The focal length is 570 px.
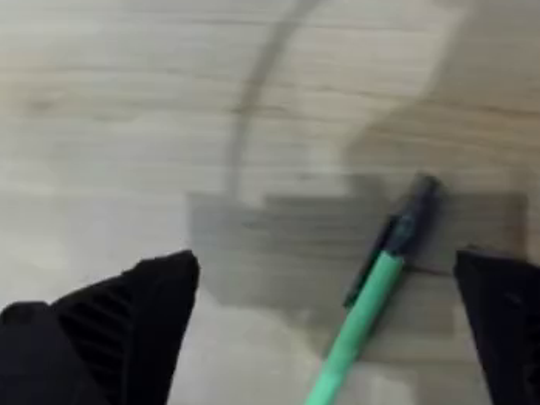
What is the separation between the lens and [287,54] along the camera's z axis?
0.222 meters

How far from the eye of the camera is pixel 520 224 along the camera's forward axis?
207mm

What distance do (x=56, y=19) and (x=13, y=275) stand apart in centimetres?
12.3

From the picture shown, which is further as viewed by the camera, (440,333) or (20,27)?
(20,27)

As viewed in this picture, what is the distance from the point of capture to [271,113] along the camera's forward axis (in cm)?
22.9

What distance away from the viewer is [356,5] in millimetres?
210

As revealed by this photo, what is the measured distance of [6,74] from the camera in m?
0.263

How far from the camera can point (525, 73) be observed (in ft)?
0.644

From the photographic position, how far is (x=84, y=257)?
0.271 metres

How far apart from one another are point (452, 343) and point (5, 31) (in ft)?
0.763

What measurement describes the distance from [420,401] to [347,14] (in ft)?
0.529

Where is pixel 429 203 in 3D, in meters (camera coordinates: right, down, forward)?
(0.062, 0.000, 0.215)

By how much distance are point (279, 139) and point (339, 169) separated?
0.089ft

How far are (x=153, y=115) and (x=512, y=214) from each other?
151 millimetres

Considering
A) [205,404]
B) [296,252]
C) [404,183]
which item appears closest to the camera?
[404,183]

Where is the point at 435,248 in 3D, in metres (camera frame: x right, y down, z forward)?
(0.066, 0.018, 0.219)

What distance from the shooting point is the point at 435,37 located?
8.02 inches

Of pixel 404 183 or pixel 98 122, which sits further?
pixel 98 122

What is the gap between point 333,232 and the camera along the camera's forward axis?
23.1 cm

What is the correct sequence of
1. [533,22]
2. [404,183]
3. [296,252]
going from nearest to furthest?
[533,22] < [404,183] < [296,252]

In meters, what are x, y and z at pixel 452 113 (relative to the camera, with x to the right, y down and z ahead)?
(0.068, -0.033, 0.207)

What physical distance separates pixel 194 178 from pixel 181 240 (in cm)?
2.9

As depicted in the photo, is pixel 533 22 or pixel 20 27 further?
pixel 20 27
